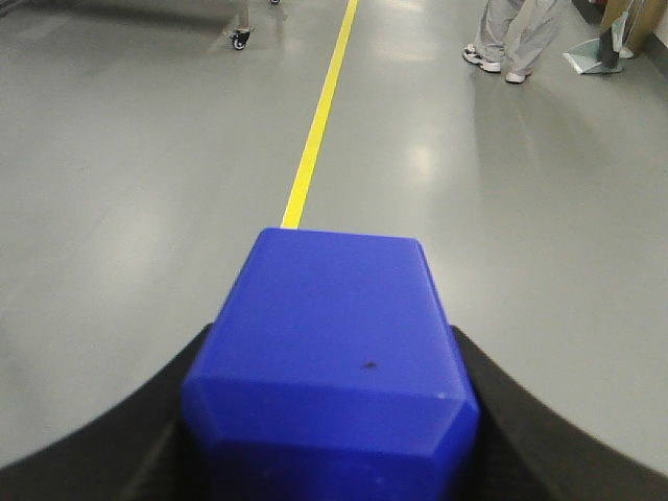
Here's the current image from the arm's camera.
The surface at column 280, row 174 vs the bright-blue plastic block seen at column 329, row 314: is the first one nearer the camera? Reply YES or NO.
NO

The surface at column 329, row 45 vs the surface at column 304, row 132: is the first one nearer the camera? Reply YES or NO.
NO

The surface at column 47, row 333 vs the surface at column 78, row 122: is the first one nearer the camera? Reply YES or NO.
YES

